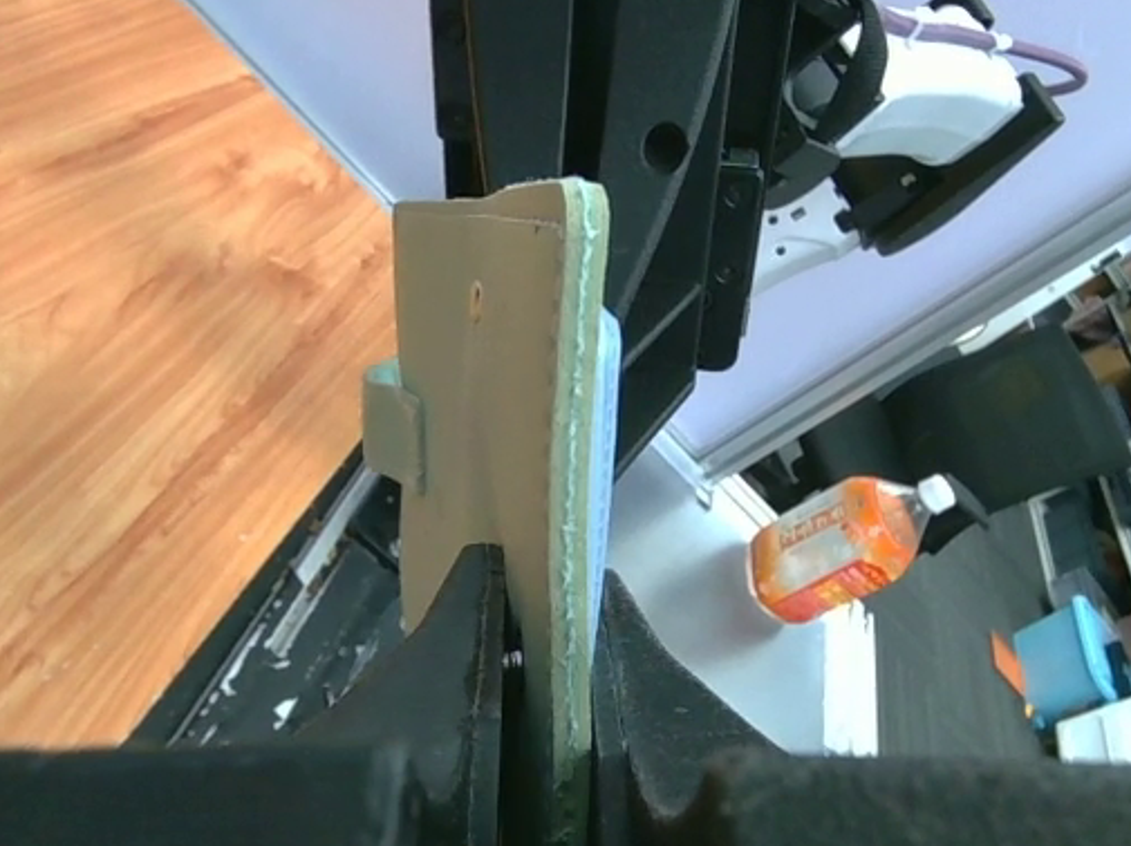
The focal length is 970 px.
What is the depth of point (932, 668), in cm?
332.6
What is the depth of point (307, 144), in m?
0.80
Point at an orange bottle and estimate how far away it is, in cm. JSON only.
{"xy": [829, 544], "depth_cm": 89.7}
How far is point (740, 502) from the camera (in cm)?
103.0
